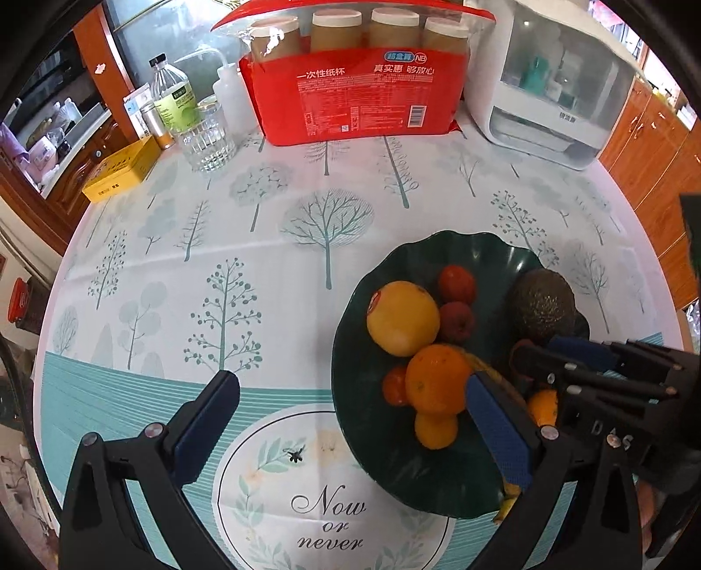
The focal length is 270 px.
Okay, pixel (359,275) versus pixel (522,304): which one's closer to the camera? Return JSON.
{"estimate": "pixel (522,304)"}

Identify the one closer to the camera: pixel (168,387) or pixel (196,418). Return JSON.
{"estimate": "pixel (196,418)"}

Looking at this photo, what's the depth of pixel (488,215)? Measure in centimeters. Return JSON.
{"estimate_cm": 27.2}

